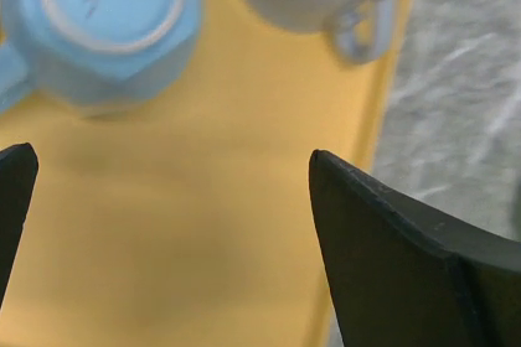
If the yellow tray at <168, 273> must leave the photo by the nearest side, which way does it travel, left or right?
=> left
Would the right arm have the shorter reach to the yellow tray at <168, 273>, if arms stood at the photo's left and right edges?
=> no
